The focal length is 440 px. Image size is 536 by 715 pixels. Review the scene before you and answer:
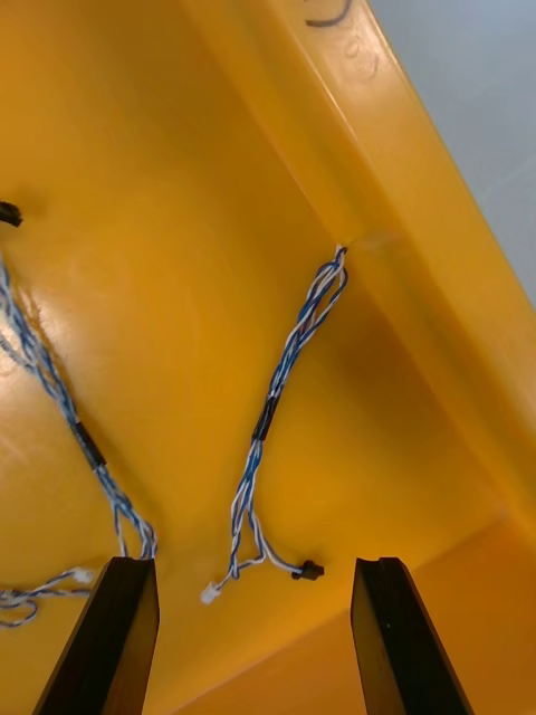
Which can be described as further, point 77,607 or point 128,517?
point 77,607

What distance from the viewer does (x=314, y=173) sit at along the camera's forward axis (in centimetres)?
14.4

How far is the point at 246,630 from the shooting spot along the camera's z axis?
203mm

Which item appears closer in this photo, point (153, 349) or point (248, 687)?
point (153, 349)

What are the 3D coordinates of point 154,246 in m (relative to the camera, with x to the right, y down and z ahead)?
(-0.037, -0.040, 0.157)

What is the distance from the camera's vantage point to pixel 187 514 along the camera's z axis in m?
0.185

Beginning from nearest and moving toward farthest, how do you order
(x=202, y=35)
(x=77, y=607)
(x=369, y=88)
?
(x=369, y=88)
(x=202, y=35)
(x=77, y=607)

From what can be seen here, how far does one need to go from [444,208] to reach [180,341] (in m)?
0.102

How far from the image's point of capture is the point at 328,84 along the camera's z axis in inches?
3.56

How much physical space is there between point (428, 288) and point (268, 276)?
66 mm

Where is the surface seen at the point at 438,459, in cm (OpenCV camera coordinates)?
(7.5, 4.3, 18.3)

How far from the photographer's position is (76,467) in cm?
17.7

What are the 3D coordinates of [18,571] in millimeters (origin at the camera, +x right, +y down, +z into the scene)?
(-104, 93, 190)

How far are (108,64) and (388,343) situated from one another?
137mm

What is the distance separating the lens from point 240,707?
198mm

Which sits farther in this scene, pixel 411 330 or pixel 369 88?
pixel 411 330

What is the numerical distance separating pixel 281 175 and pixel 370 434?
0.105 metres

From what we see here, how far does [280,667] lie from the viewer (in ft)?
0.663

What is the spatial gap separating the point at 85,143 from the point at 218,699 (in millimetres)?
247

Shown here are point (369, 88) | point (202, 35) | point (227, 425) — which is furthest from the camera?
point (227, 425)

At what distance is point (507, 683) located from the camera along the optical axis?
5.76 inches

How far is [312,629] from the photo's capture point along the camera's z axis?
0.204 metres

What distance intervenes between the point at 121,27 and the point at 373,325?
0.432ft
